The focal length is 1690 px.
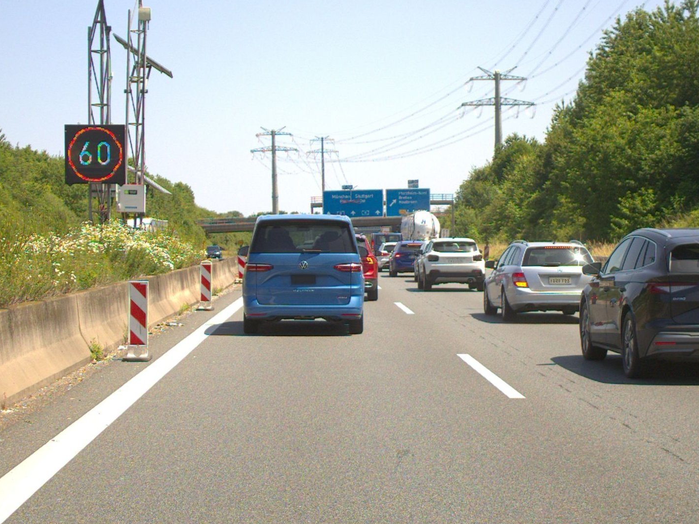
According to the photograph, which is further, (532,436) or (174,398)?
(174,398)

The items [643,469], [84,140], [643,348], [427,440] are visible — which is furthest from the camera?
[84,140]

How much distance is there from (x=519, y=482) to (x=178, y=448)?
275 cm

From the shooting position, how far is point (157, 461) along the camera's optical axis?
1138cm

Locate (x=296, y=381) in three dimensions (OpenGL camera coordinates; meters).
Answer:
(-0.55, -1.25, -17.78)

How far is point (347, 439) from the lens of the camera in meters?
12.8

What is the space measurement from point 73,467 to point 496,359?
1074cm

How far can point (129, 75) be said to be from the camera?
31778mm

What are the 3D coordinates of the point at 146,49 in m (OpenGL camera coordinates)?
(-4.50, 4.68, -37.45)

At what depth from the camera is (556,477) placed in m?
10.8

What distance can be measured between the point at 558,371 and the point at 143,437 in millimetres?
7629

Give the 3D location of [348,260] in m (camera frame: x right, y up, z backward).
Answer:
(-0.02, 0.03, -25.70)

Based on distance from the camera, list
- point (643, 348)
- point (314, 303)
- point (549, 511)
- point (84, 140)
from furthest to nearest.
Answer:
point (84, 140) → point (314, 303) → point (643, 348) → point (549, 511)

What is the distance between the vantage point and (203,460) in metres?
11.5

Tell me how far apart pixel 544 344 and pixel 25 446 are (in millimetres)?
12762

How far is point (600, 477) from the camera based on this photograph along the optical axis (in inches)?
423

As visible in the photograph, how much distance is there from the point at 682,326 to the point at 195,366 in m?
6.02

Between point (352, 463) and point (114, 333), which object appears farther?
point (114, 333)

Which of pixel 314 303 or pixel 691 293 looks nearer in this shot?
pixel 691 293

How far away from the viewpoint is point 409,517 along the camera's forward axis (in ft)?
29.9

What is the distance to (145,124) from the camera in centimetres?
3666

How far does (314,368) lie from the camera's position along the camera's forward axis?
777 inches

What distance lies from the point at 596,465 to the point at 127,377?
8.00m
